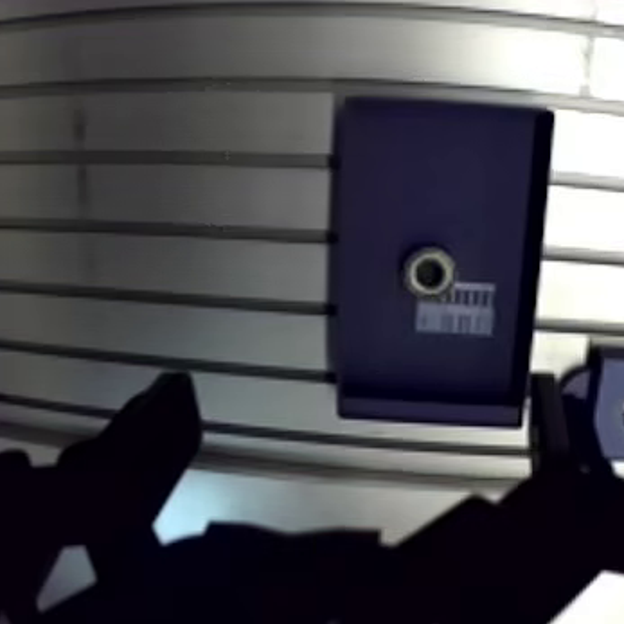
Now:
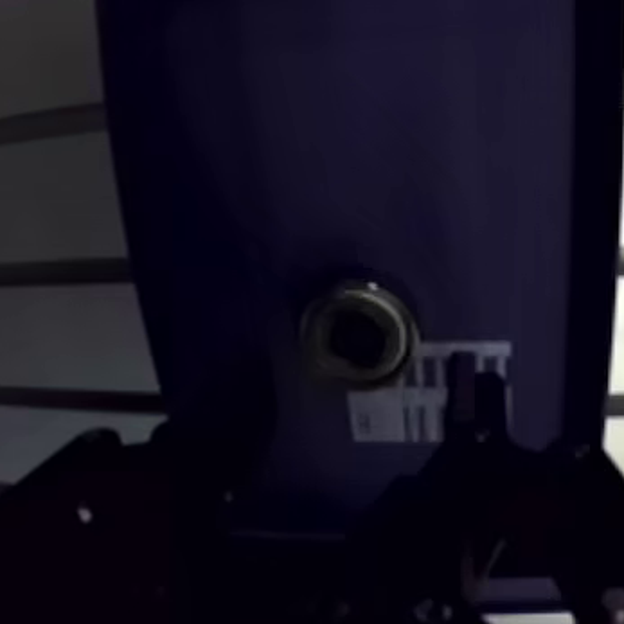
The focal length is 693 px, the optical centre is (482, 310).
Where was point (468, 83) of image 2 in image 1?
[490, 168]
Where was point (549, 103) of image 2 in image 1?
[523, 179]
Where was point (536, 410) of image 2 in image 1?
[505, 319]
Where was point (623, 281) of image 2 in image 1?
[544, 263]
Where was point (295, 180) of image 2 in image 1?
[412, 200]
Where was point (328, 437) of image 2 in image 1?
[404, 326]
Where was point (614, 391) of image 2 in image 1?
[538, 315]
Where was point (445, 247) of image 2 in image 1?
[473, 237]
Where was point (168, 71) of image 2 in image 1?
[360, 144]
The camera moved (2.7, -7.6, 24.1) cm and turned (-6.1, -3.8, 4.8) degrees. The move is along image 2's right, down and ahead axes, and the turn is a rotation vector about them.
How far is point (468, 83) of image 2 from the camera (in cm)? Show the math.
Match in image 1: (490, 168)
Lens distortion: too large to triangulate
Estimated depth ≈ 17.0 cm
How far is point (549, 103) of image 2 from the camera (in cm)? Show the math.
Match in image 1: (523, 179)
Lens distortion: too large to triangulate
Estimated depth ≈ 17.3 cm
